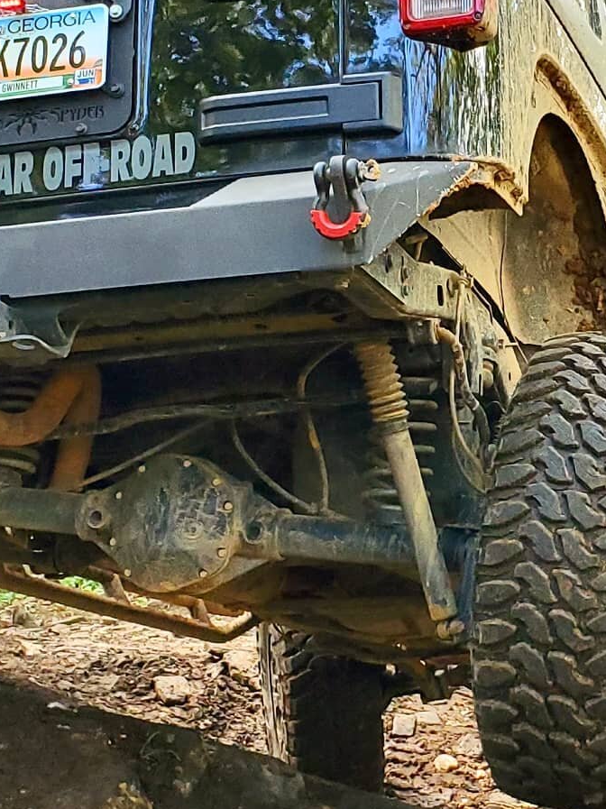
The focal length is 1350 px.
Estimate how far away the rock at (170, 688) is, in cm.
556.6
